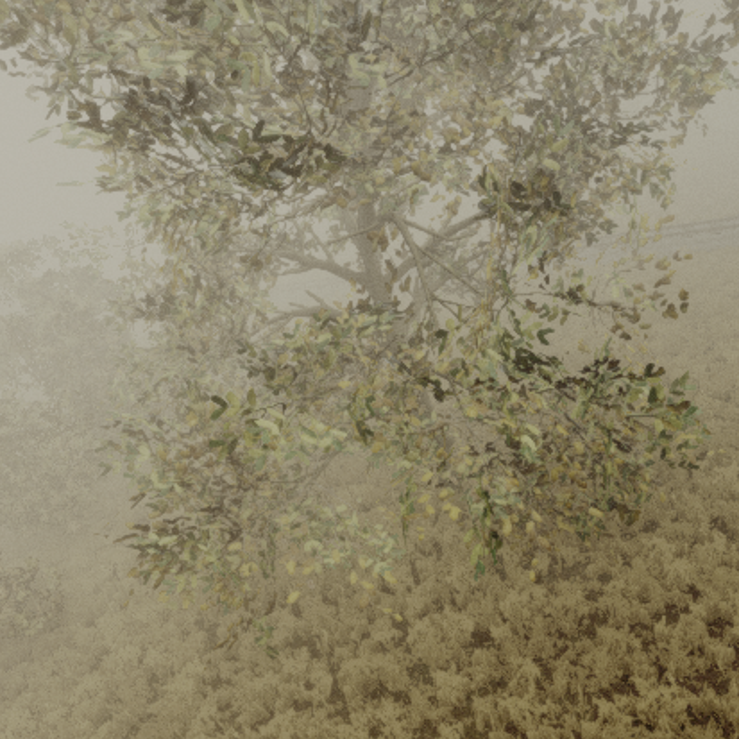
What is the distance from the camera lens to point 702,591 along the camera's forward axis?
9014 mm

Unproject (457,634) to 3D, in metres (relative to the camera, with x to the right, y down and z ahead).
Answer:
(1.46, 4.28, 9.53)

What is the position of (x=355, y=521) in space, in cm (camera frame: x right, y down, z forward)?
(-19, 229, 893)

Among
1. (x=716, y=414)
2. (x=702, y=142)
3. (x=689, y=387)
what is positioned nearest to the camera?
(x=689, y=387)

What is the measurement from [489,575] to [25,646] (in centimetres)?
983

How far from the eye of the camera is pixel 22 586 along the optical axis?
1259 cm

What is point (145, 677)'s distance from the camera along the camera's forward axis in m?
10.4

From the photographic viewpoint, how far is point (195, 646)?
434 inches

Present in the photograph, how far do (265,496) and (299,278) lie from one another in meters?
32.7

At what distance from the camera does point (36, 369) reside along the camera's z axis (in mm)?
18954

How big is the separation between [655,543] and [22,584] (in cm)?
1248

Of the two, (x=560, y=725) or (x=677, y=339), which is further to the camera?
(x=677, y=339)

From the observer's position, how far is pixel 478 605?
9895 millimetres

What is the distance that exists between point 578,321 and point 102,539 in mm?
16340

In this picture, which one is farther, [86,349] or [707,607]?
[86,349]

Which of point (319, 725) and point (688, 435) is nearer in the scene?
point (688, 435)

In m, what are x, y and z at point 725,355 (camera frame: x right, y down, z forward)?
(9.70, -0.41, 15.01)

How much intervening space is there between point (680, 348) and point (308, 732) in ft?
44.8

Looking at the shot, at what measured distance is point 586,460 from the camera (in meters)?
9.27

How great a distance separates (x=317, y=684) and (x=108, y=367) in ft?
41.0

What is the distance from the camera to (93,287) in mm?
20005

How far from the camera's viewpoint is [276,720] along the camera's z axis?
8.85 metres

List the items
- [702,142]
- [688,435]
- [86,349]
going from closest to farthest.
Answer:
[688,435] < [86,349] < [702,142]
